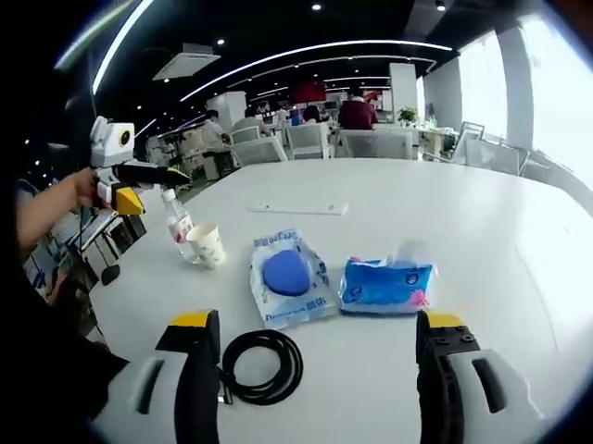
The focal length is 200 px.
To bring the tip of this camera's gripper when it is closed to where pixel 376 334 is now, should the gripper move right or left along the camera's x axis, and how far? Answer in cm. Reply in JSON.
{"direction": "right", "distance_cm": 7.6}

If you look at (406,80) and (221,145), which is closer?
(221,145)

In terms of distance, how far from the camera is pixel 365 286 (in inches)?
10.72

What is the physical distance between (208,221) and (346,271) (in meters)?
0.517

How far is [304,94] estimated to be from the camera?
302.2 cm

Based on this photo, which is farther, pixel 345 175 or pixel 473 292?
pixel 345 175

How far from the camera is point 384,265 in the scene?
0.268 meters

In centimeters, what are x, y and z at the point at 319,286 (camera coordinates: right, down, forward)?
(1.0, 9.8, 30.7)

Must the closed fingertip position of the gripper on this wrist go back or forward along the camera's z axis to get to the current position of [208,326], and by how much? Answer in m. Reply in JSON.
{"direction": "back", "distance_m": 0.049}

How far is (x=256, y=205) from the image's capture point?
64.2 centimetres

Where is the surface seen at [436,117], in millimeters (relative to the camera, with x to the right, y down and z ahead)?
(3025, -2675, 3540)

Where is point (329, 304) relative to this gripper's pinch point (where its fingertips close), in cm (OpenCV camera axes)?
(1.2, 5.8, 13.8)

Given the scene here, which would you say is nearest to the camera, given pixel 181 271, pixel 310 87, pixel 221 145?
pixel 181 271

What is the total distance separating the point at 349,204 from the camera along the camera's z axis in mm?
559

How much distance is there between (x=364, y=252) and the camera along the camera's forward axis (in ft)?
1.243

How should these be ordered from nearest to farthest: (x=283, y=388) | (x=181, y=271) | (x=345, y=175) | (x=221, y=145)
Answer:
(x=283, y=388) < (x=181, y=271) < (x=345, y=175) < (x=221, y=145)

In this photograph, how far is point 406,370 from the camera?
17.5 cm

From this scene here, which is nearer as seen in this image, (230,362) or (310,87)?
(230,362)

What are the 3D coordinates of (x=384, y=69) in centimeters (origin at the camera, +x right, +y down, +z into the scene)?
(209.6, -463.4, 413.8)

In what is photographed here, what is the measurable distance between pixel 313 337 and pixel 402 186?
23.25 inches

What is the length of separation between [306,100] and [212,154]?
2149mm

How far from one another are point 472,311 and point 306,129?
277.1 cm

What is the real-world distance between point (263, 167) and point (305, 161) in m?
0.252

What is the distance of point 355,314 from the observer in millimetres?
266

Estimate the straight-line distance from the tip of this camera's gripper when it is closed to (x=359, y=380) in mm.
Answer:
148

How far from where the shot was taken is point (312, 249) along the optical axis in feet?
1.351

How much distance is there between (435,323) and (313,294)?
0.749ft
